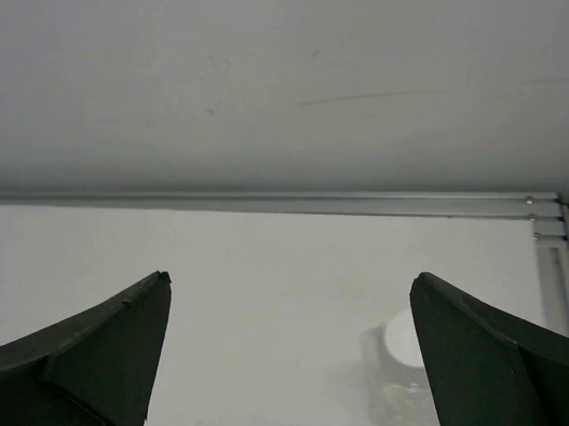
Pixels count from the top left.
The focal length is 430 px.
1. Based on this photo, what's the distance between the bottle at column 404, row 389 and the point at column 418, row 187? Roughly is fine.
41 cm
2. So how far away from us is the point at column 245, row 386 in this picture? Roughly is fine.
50 cm
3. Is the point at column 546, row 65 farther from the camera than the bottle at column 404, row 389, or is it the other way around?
The point at column 546, row 65
